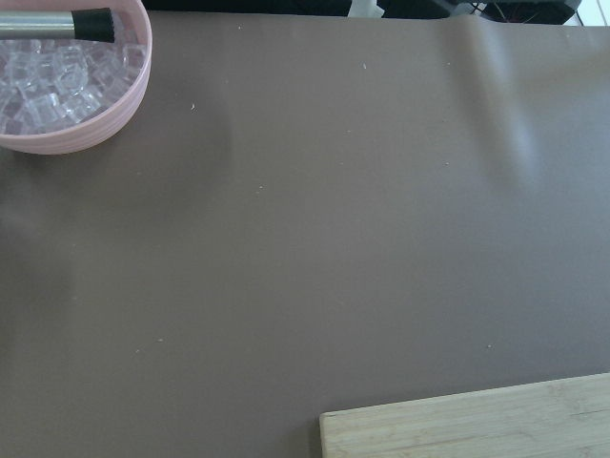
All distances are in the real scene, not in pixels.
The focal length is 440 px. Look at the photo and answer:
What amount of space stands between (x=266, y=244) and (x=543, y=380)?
1.073 feet

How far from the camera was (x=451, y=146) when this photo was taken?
539mm

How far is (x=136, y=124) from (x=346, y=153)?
23.4 cm

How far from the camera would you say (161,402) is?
0.40 m

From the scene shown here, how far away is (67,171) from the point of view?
1.493 ft

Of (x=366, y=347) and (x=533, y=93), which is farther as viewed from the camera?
(x=533, y=93)

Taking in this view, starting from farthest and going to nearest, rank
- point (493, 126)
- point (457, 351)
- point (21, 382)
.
point (493, 126) → point (457, 351) → point (21, 382)

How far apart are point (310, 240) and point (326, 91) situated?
0.19 metres

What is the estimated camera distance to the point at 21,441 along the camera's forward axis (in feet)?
1.24

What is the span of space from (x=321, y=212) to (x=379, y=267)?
87mm

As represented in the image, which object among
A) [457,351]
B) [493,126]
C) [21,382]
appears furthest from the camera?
[493,126]

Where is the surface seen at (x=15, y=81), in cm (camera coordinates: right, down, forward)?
(-26.3, -13.6, 40.1)

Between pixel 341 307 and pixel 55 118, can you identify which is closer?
pixel 55 118

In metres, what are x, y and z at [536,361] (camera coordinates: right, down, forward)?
(0.247, 0.139, 0.474)

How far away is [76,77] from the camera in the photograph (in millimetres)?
410

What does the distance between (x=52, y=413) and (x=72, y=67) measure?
31.4 cm

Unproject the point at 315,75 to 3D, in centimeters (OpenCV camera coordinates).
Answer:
(1.2, -18.9, 53.8)

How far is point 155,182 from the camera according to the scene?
18.35 inches

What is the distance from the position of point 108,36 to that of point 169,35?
0.393 feet

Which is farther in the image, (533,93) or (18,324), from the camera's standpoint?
(533,93)

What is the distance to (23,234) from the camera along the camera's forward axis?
42.9 centimetres

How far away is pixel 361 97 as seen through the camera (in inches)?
21.25

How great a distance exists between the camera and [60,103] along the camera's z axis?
0.40 meters
